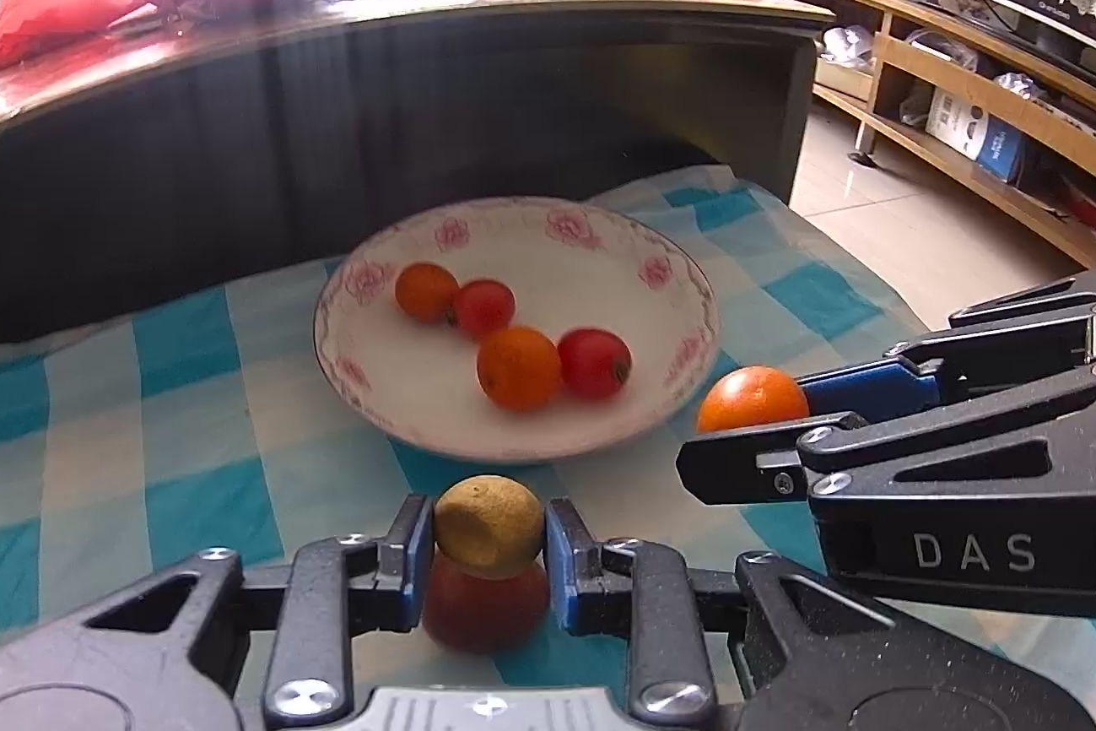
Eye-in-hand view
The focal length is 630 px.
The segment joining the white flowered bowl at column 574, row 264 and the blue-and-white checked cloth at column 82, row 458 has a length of 0.271m.
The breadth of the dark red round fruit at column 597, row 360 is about 0.029m.
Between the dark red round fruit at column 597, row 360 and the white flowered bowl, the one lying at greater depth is the white flowered bowl.
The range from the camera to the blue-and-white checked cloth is 0.252m.
